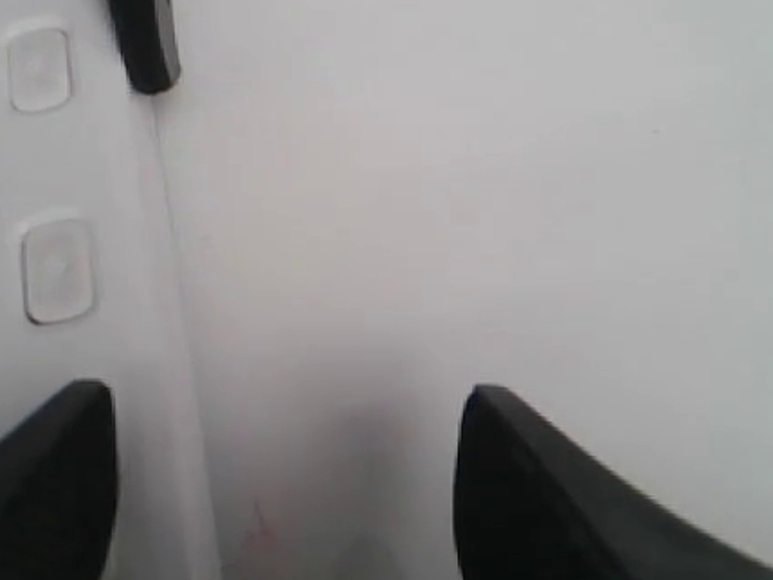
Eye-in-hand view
In the tool frame, the up-or-down offset from the tool line to the switch at (54, 247) is 0.8 inches up.
The estimated depth of the switch at (54, 247) from the camera is 5.9 inches.
To line the gripper up with the switch at (54, 247), it needs to move 1.5 inches to the left.
